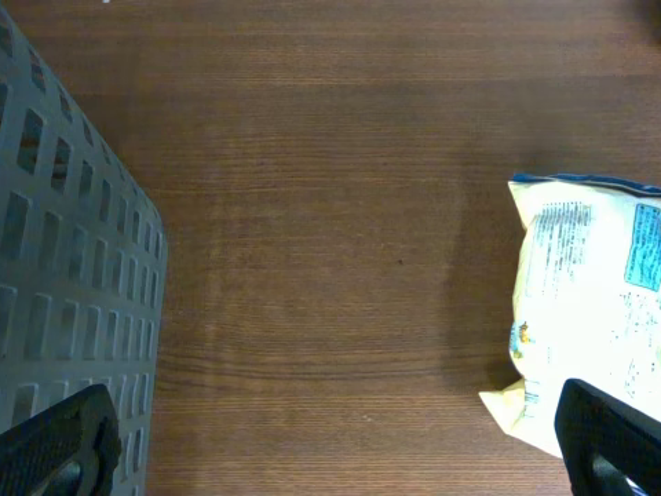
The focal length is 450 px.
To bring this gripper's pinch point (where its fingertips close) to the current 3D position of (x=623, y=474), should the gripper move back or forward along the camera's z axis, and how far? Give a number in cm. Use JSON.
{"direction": "back", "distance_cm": 2.2}

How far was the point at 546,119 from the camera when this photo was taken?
407 millimetres

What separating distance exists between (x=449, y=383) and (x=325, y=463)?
115 millimetres

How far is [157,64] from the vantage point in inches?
17.68

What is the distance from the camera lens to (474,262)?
0.38 meters

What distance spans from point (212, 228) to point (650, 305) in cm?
35.0

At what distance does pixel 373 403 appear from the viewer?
13.96 inches

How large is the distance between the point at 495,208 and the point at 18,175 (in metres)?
0.34

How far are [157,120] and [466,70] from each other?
0.985 ft

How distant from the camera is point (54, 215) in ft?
0.66

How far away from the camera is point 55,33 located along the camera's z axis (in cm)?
46.6

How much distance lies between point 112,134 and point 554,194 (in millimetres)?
397

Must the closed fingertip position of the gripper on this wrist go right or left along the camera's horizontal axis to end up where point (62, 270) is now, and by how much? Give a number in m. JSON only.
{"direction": "left", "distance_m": 0.126}

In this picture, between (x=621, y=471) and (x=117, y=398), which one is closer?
(x=621, y=471)

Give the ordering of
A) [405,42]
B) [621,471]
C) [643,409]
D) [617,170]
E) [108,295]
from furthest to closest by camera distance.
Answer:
[405,42], [617,170], [643,409], [108,295], [621,471]

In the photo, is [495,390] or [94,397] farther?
[495,390]

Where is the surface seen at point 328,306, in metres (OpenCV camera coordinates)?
(-0.002, 0.049, 0.377)

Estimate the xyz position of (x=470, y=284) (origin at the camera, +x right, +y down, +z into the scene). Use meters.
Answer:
(0.118, 0.031, 0.373)

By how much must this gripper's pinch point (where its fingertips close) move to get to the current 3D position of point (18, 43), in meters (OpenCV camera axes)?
(-0.121, -0.113, 0.078)

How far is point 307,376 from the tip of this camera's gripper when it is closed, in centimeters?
27.8

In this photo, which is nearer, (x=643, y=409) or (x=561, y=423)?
(x=561, y=423)

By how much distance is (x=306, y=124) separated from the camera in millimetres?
421

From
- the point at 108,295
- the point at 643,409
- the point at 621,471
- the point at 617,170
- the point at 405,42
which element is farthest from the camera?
the point at 405,42

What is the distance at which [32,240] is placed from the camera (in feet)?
0.61

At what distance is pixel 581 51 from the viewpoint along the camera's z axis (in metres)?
0.42

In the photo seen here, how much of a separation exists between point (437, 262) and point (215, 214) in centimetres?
20.0

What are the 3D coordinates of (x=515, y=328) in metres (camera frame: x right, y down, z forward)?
(0.132, 0.057, 0.314)
